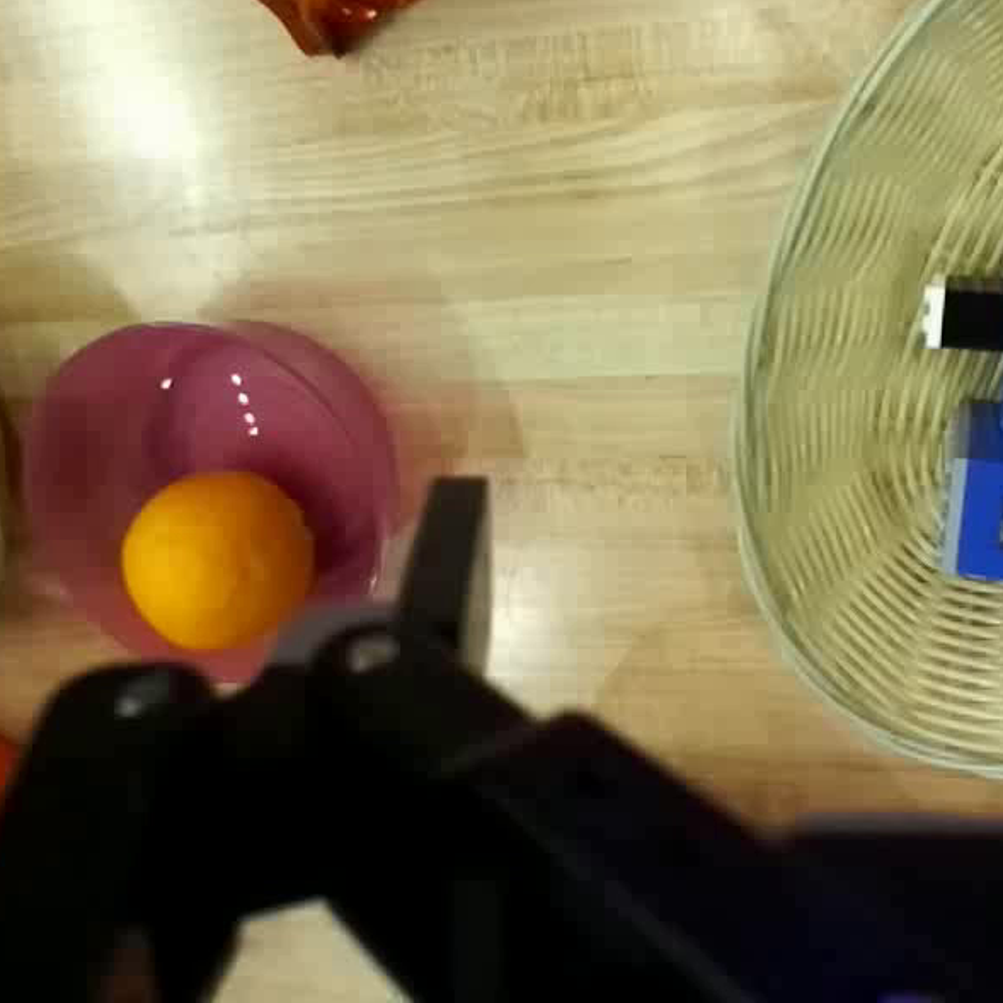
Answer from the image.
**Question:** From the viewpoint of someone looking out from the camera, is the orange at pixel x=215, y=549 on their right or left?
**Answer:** left

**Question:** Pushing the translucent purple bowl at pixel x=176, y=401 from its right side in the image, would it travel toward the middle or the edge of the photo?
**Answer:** the edge

